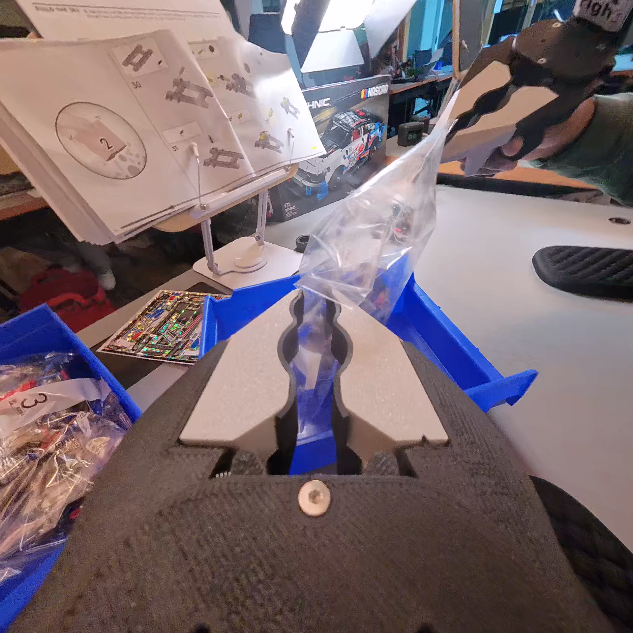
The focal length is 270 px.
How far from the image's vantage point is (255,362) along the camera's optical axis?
3.40 inches

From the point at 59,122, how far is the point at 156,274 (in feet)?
6.28

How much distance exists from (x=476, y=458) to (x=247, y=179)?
0.48m

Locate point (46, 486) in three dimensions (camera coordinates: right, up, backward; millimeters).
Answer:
(-245, -155, -242)

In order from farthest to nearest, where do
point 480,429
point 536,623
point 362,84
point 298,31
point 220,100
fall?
point 362,84 → point 298,31 → point 220,100 → point 480,429 → point 536,623

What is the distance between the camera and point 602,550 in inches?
7.81

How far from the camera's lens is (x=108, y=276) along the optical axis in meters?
1.87

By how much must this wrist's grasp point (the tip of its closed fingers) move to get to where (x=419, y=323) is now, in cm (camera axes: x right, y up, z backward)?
(14.9, -2.5, -23.1)

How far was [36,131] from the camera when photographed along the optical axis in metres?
0.28

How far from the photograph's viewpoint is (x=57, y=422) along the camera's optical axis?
27.8 centimetres

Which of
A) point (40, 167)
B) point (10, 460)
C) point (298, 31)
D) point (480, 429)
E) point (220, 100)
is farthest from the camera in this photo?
point (298, 31)

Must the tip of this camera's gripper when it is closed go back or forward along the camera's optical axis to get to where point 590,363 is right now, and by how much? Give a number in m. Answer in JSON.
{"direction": "forward", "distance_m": 0.178}

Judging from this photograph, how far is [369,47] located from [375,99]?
0.344 ft

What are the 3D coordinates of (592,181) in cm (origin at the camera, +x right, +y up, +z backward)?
(32.7, 15.9, -31.4)

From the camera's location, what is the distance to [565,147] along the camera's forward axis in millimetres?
280

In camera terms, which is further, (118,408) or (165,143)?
(165,143)

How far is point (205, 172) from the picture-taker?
397mm

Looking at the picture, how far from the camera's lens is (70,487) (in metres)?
0.24

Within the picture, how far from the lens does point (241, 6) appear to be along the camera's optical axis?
399.7 cm

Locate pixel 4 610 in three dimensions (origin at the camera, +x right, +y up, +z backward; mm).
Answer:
(-209, -197, -178)

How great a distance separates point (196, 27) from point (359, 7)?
41.2 cm

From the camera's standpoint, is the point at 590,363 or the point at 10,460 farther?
the point at 590,363

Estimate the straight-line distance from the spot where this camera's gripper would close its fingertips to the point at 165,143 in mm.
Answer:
367

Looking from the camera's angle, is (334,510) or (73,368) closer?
(334,510)

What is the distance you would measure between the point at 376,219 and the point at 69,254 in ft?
7.62

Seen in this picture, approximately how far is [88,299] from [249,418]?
1.75 metres

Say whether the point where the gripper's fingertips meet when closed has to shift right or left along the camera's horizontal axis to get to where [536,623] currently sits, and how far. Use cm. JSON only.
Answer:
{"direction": "right", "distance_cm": 3.1}
